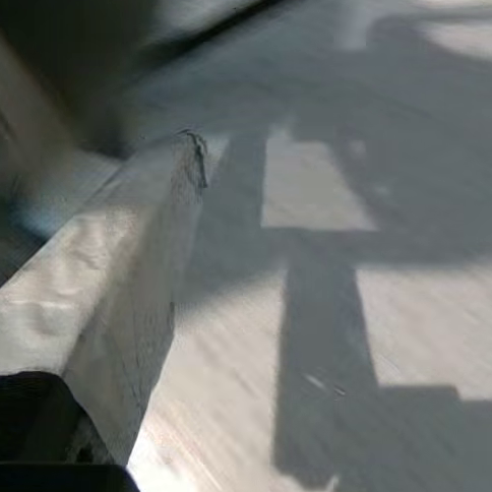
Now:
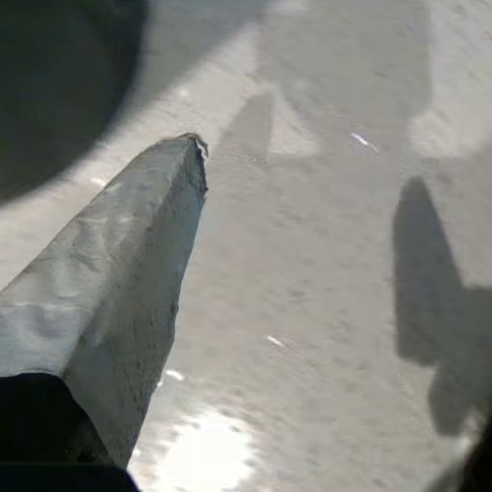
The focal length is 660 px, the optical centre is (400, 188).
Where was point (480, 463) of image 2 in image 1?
out of view
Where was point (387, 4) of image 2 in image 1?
[467, 263]
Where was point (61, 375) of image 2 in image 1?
on the gripper
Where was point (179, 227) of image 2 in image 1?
on the gripper
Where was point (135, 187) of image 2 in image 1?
on the gripper
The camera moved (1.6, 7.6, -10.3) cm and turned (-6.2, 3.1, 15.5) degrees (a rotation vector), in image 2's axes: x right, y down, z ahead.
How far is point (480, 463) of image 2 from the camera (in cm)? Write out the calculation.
Match in image 1: out of view, so can't triangulate
Depth by eye ≈ 23.2 cm
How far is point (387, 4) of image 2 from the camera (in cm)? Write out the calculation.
Match in image 1: (467, 263)
Lens distortion: small
Without the rotation = (467, 263) rotated by (6.2, -3.1, -15.5) degrees = (439, 176)
Parallax in y = 176 − 4 = 172 px
Pixels from centre = 176 − 188 = -12 px
Depth = (focal length × move down − pixels from centre × move ahead) ÷ parallax = (660 × 7.6 − (-12) × (-10.3)) ÷ 172 = (5016 − 123.6) ÷ 172 = 4892.4 ÷ 172 = 28.4 cm
